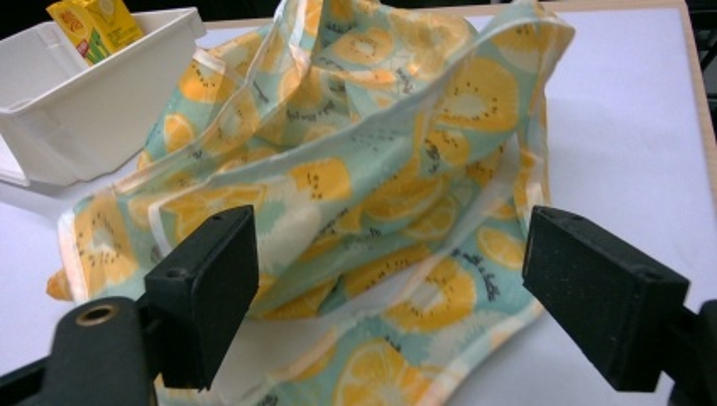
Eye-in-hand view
- What depth would a depth sensor at the camera report for the bag seen at 364,178?
- Approx. 130 millimetres.
- Please verify whether the lens is less than 360 millimetres from point 486,217.
- Yes.
- From where the camera stands, is point 109,137 or point 117,198 closer?
- Point 117,198.
